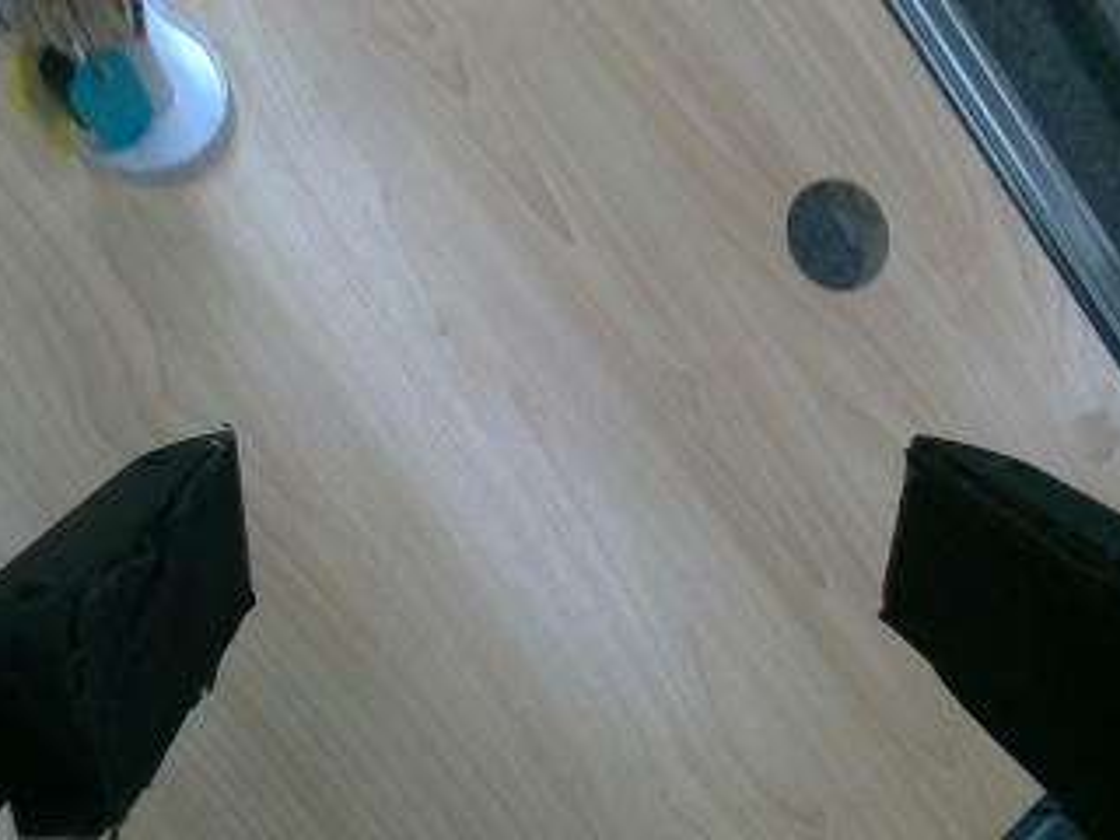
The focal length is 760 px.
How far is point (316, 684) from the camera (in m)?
0.273
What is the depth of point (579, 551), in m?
0.296
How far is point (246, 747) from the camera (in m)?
0.267
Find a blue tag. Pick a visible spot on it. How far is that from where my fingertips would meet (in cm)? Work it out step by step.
Where the fingertips would meet: pixel (559, 463), depth ≈ 11.2 cm
Blue tag: pixel (106, 92), depth ≈ 22.1 cm
Forward = object depth − fingertip depth = 22.1 − 11.2 = 10.9 cm
Right of the fingertips ≈ -12.3 cm
Down from the fingertips ≈ -10.2 cm
Straight-line distance = √(forward² + right² + down²) = √(10.9² + (-12.3)² + (-10.2)²) = 19.3 cm
